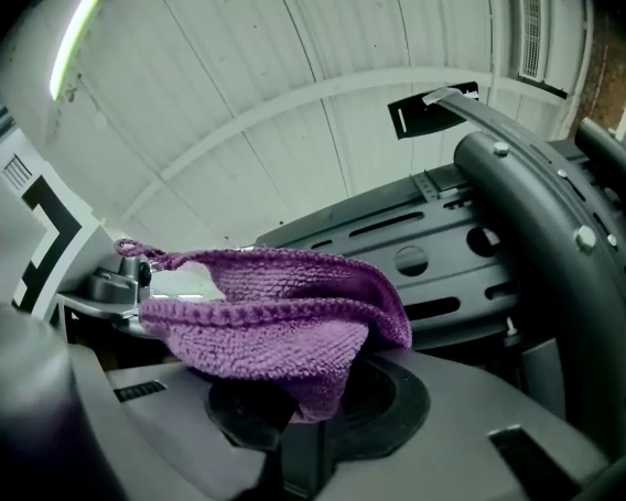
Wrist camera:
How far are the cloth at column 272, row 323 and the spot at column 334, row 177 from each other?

1773 mm

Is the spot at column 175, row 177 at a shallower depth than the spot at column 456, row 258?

no

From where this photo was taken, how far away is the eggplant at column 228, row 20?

The camera can't see the eggplant from here.

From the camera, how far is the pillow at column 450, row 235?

I can't spot any pillow.

